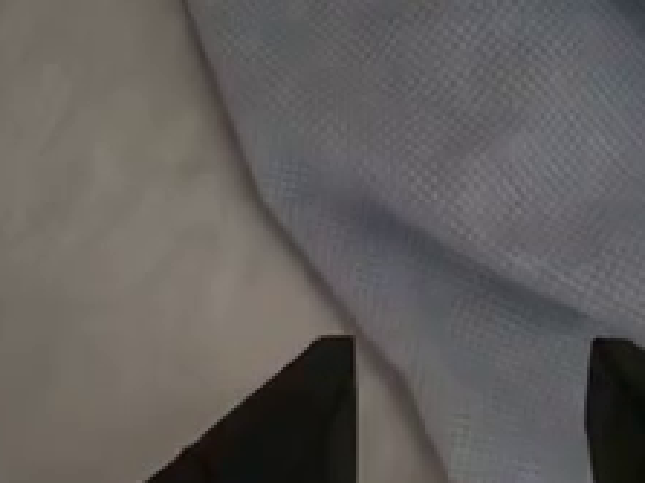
**Question:** what is distance of the point at 345,4 to the camera
Tell me briefly.
**Answer:** 8.6 in.

**Question:** What's the depth of the point at 389,166 in this frame? Tell me briefly.
**Answer:** Estimated at 8.1 in.

**Question:** What distance is the point at 50,339 from the camera at? Tell me briefly.
**Answer:** 8.2 in from the camera.

**Question:** Give the depth of the point at 565,400 relative to the camera. Tell me briefly.
**Answer:** Roughly 7.9 in from the viewpoint.

**Question:** If you stretched a string from the point at 377,99 straight to the point at 389,166, how long would it be? Tell me briefly.
**Answer:** I'd say 0.6 in.

**Question:** So how far away from us is the point at 377,99 in this picture? Tell me briefly.
**Answer:** It's 8.3 in away.

**Question:** Depth estimate for the point at 360,224, please. Tell me briefly.
**Answer:** Its depth is about 8.3 in.

**Question:** Is the point at 203,415 less than 20 in from the camera?
**Answer:** Yes

